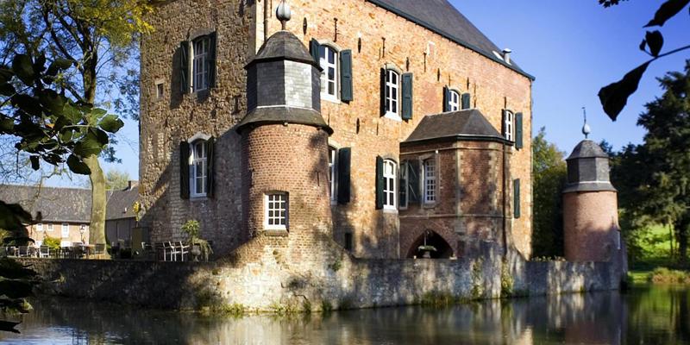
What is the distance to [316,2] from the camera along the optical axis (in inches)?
768

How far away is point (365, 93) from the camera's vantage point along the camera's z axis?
69.3ft

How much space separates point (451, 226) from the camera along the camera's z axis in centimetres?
2081

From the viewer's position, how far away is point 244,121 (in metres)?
15.9

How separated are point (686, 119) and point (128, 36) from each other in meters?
27.2

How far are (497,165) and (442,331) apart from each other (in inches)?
374

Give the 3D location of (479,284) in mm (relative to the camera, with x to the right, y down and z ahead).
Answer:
(3469, 2889, 19031)

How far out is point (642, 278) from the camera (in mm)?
34562

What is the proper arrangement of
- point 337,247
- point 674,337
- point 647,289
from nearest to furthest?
point 674,337 < point 337,247 < point 647,289

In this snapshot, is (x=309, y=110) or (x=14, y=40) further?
(x=14, y=40)

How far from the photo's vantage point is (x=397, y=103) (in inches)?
879

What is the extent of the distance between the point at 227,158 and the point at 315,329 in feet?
25.1

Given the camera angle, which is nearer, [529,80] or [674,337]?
[674,337]

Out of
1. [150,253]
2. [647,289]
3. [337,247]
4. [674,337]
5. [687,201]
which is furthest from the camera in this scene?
[687,201]

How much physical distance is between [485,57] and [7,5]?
15.8m

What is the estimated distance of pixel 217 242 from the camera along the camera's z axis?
18953 millimetres

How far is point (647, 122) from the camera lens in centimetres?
3747

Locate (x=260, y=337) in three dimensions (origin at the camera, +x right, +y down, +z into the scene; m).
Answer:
(-1.28, 2.49, 11.11)

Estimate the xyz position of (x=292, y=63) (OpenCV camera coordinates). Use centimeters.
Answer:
(-114, -238, 1608)

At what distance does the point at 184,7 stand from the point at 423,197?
8743mm

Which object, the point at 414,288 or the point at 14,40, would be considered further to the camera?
the point at 14,40

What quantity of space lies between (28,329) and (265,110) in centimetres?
646

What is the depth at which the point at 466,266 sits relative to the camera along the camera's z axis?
61.3 feet
